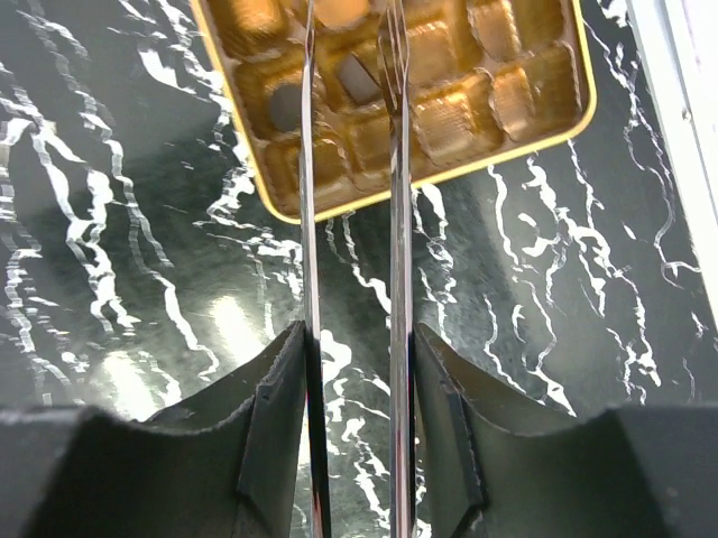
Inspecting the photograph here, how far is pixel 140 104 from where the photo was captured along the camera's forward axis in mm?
284

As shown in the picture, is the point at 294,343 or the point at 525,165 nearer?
the point at 294,343

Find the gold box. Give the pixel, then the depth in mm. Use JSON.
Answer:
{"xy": [511, 94], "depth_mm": 269}

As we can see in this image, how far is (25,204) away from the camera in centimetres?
30.0

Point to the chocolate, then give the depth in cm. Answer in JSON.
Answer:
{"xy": [357, 79], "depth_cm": 26.6}

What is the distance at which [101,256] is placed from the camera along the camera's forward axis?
0.307m

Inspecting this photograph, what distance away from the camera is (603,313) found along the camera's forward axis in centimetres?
30.6

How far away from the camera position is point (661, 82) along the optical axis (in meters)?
0.276

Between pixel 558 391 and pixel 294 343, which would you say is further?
pixel 558 391

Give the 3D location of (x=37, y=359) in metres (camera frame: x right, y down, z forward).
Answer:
(-0.245, 0.064, 0.326)

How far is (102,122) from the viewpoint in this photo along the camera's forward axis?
0.941 ft

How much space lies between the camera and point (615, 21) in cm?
26.5

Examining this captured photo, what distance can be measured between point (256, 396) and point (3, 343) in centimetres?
34.5

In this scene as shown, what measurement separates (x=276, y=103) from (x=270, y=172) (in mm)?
47

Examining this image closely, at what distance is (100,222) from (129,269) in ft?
0.122

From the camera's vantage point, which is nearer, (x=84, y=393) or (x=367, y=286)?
(x=367, y=286)

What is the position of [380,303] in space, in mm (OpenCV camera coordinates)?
(12, 21, 309)

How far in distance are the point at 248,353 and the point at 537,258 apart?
215 millimetres

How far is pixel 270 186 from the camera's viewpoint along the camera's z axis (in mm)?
244
